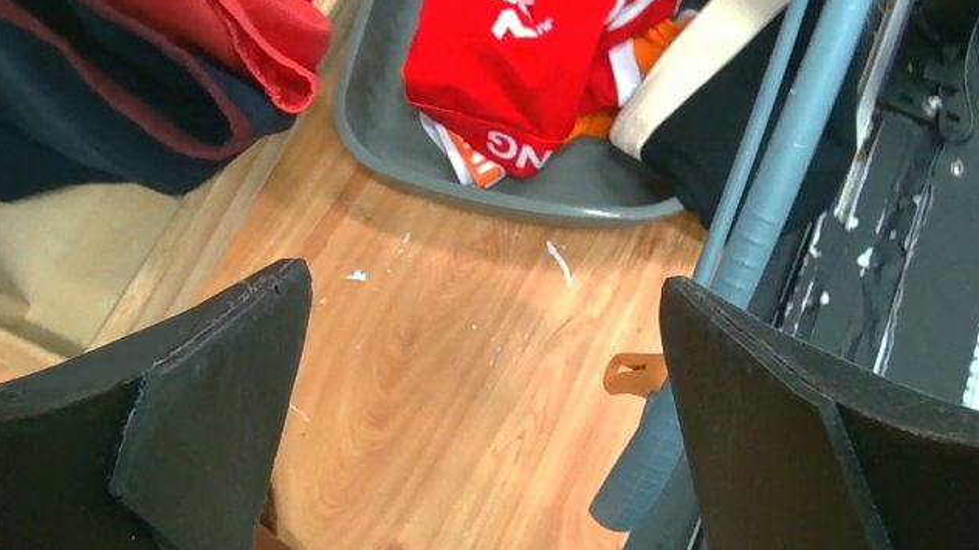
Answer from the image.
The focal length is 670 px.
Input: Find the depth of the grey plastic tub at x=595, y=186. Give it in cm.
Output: About 47.8 cm.
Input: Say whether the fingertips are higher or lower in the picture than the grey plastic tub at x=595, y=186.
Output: In the picture, the fingertips appear lower than the grey plastic tub at x=595, y=186.
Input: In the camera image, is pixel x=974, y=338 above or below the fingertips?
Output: Pixel x=974, y=338 appears below the fingertips in the camera image.
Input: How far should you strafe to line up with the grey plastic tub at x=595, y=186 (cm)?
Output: Close to 7.4 cm right.
